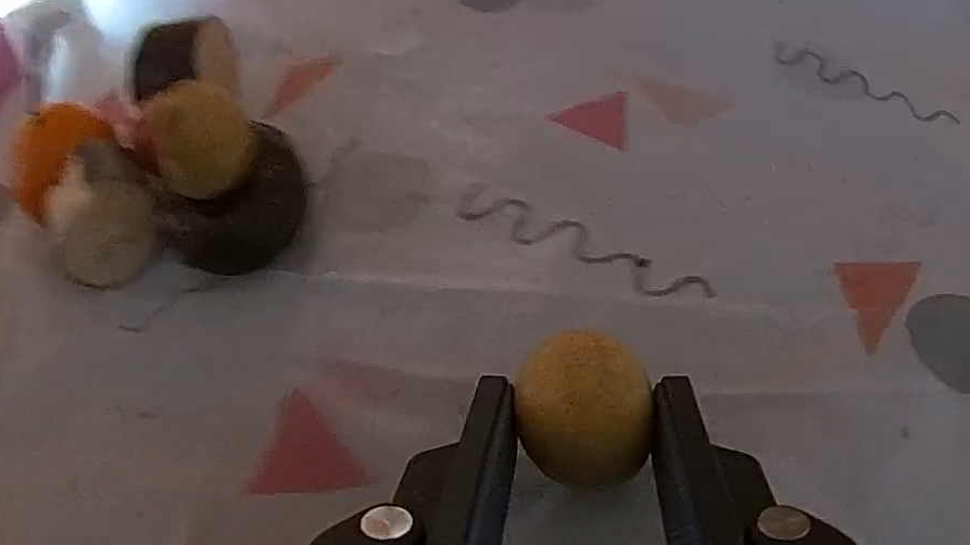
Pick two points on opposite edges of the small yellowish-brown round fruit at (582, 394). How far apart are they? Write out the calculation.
Real size ≈ 2.9 cm
Opposite edges: (580, 330), (586, 490)
Size in the image = √((586 - 580)² + (490 - 330)²) = 160 px
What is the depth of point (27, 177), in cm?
14.8
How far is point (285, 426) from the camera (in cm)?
13.0
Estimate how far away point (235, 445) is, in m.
0.125
